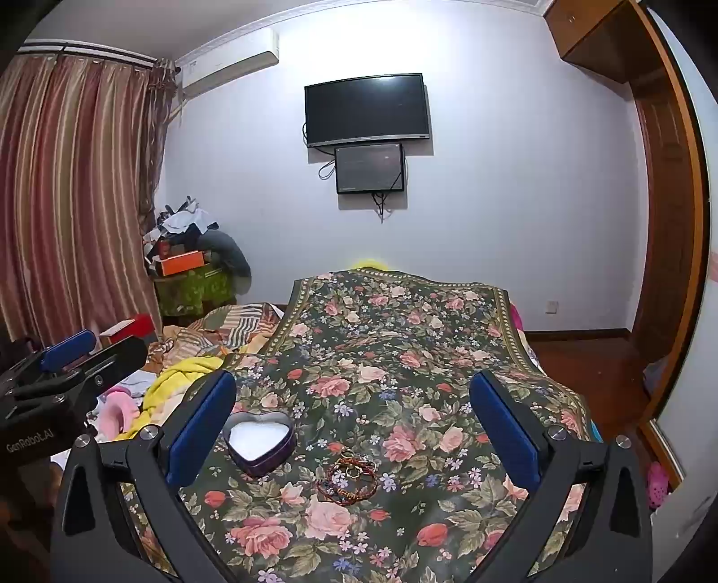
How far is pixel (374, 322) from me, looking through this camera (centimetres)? 81.9 cm
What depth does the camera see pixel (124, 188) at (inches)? 54.2 in
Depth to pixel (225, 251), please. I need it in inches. 67.2 in
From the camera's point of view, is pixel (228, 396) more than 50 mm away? Yes
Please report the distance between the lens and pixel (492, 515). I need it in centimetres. 16.8 cm
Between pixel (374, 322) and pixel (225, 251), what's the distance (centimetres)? 132.5 cm
